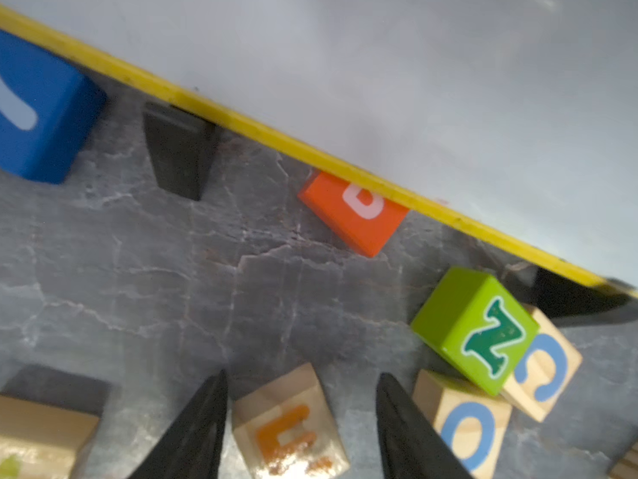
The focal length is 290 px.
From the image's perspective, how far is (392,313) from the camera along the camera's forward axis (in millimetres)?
114

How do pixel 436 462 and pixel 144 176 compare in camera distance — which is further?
pixel 144 176

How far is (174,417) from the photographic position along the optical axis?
94 mm

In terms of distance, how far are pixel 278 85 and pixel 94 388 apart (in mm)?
101

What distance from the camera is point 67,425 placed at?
0.259ft

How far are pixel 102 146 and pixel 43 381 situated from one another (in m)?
0.070

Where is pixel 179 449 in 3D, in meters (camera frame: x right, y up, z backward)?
(-0.031, -0.044, -0.063)

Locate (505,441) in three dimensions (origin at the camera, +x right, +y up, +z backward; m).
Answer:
(0.079, -0.081, -0.135)

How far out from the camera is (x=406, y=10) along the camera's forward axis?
0.047 metres

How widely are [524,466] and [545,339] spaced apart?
6.2 centimetres

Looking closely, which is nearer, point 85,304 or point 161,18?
point 161,18

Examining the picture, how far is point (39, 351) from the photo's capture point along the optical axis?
8.1 centimetres

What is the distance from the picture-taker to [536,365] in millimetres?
117

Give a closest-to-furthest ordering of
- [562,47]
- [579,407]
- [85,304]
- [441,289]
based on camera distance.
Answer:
[562,47] → [85,304] → [441,289] → [579,407]

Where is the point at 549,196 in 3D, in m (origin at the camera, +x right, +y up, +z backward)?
(0.058, 0.010, -0.078)

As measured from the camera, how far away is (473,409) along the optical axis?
0.110m

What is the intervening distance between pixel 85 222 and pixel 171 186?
0.099 feet

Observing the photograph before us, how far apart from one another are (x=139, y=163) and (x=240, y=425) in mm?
83

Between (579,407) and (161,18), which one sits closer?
(161,18)

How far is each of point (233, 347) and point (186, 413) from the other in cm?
2.6

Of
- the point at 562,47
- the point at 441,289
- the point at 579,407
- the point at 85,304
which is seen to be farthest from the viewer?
the point at 579,407

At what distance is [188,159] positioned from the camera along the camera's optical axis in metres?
0.068

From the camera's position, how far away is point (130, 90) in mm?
83
